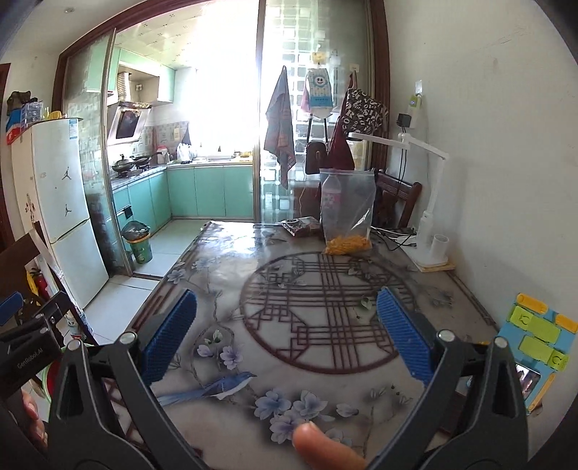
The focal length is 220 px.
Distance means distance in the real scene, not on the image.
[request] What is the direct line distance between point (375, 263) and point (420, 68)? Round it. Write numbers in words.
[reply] Three feet.
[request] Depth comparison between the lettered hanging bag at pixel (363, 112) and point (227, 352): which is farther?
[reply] The lettered hanging bag at pixel (363, 112).
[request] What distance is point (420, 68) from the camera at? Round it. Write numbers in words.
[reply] Two feet.
